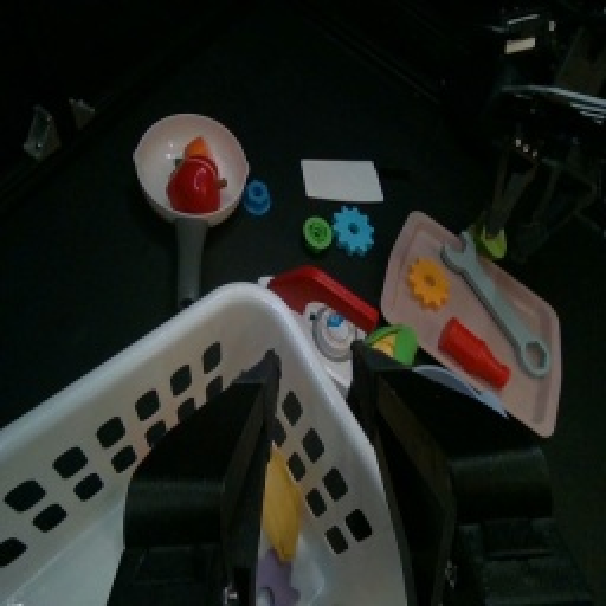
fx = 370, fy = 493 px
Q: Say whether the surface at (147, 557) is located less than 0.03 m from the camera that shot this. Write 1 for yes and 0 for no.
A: 0
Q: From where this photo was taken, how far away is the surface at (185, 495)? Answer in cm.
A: roughly 7.0 cm
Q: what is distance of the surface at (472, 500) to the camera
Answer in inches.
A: roughly 2.8 in
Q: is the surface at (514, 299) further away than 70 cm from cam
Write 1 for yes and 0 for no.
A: 0
